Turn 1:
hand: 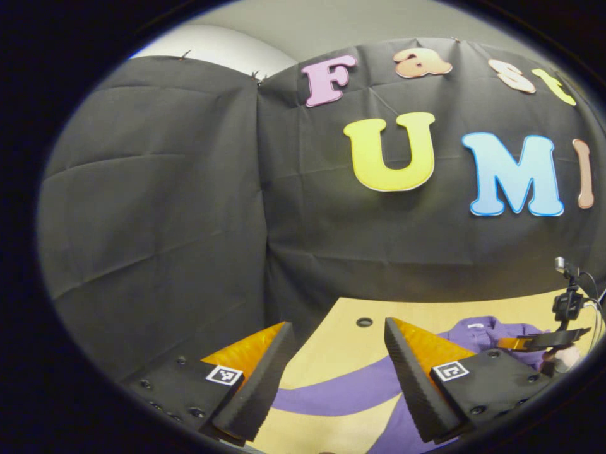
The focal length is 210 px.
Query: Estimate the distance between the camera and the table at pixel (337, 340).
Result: about 55.0 cm
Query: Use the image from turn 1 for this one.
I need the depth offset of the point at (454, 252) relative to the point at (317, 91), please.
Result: about -26.8 cm
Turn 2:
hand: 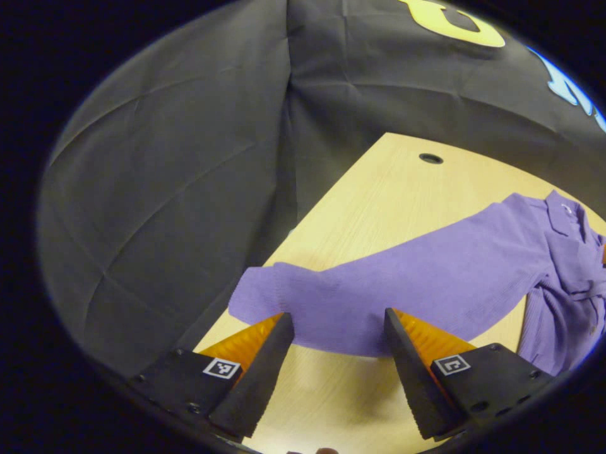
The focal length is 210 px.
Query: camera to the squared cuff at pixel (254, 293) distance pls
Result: about 18.5 cm
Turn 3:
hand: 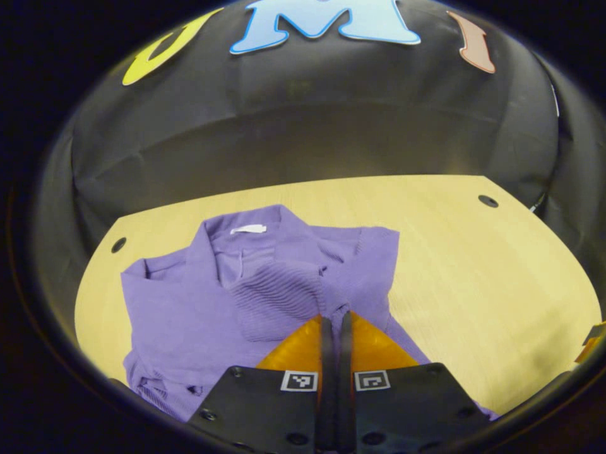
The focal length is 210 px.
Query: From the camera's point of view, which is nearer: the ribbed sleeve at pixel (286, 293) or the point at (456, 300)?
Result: the ribbed sleeve at pixel (286, 293)
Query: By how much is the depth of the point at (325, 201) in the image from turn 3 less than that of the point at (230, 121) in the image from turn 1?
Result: 50.7 cm
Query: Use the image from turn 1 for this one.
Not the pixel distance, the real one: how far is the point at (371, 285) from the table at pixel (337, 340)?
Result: about 32.5 cm
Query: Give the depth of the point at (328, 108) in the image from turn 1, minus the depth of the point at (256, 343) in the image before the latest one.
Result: 68.7 cm
